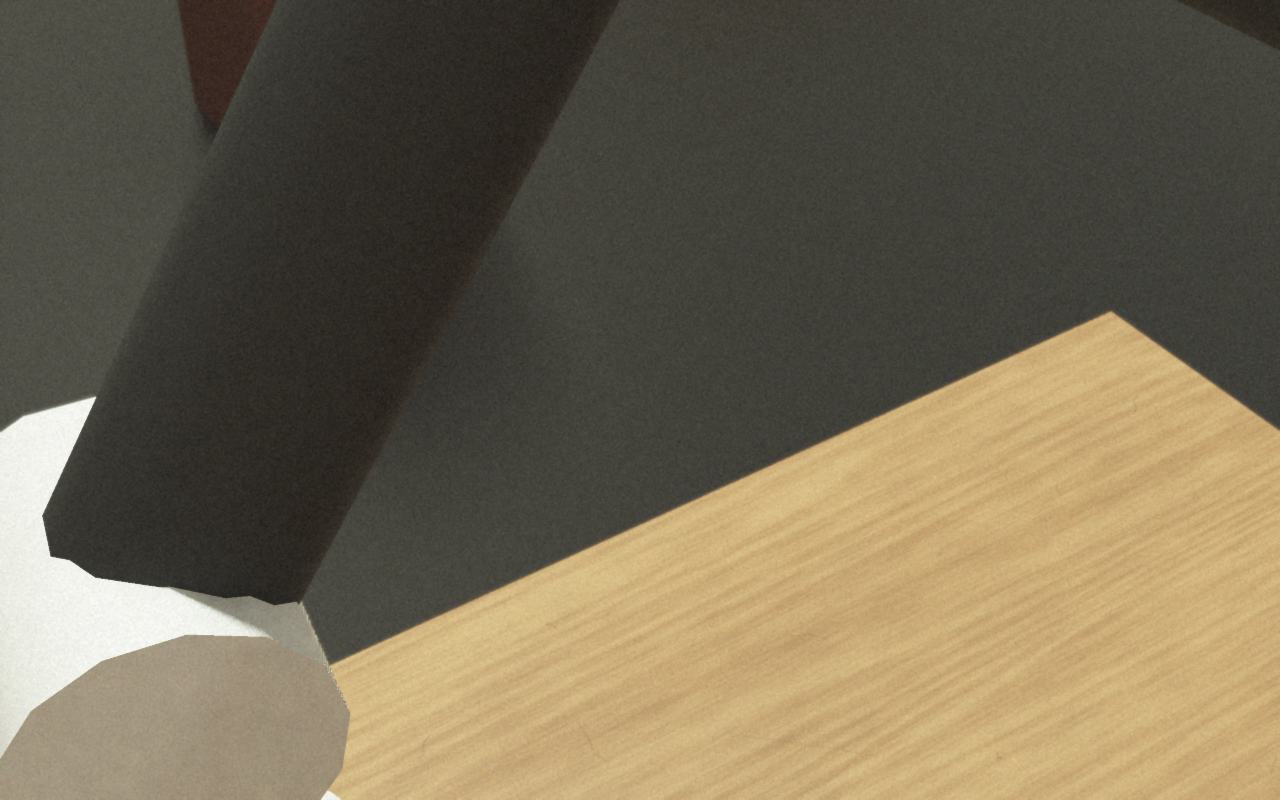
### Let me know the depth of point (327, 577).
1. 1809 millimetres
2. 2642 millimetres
1

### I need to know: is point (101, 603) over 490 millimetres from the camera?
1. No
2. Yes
1

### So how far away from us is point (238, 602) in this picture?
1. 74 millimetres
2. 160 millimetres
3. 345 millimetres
3

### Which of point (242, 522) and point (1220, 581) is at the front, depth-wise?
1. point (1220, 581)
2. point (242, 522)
2

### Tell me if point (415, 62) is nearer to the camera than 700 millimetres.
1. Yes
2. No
1

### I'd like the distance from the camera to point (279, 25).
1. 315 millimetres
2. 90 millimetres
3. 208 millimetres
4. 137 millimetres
1

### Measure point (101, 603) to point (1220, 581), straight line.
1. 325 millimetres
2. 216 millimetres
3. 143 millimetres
1

